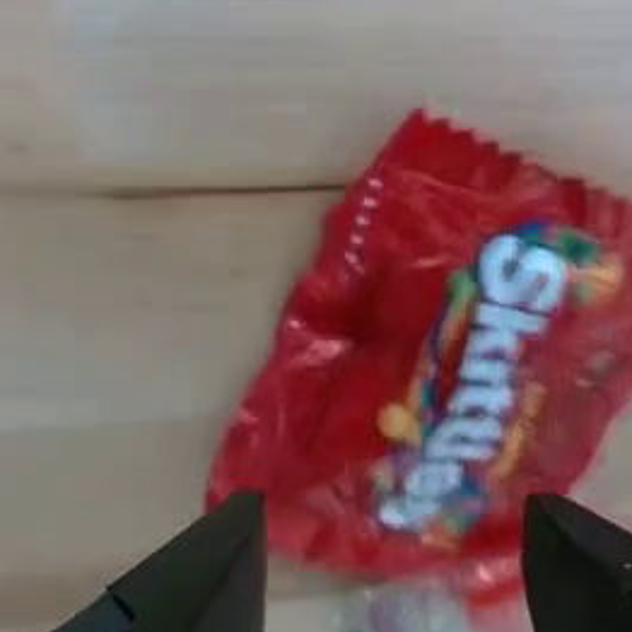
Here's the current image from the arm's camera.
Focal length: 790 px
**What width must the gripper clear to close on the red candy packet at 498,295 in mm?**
64

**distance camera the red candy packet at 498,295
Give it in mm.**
126

